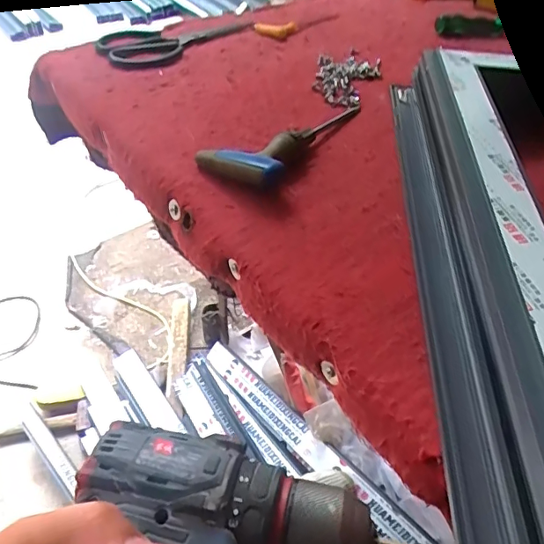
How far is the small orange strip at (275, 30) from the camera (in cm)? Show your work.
Edge pixels: (254, 31), (298, 29)
True size ≈ 6.3 cm
Apparent size = √((298 − 254)² + (31 − 29)²) = 44 px
Focal length ≈ 500 px
Depth = focal length × true size / apparent size = 500 × 6.3 / 44 = 71.6 cm
